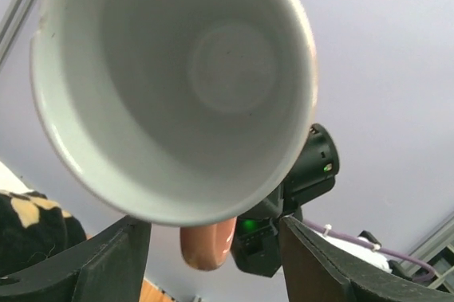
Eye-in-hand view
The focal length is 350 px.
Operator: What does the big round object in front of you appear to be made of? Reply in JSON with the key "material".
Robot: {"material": "glazed ceramic"}
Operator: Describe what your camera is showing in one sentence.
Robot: A pale, round cup or bowl with an orange-brown part beneath it fills much of the view above two black gripper fingers, with dark robotic equipment and a plain pale wall behind.
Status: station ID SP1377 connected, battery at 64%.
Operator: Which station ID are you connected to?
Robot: Station SP1377.
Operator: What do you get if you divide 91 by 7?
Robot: 91 divided by 7 is 13.
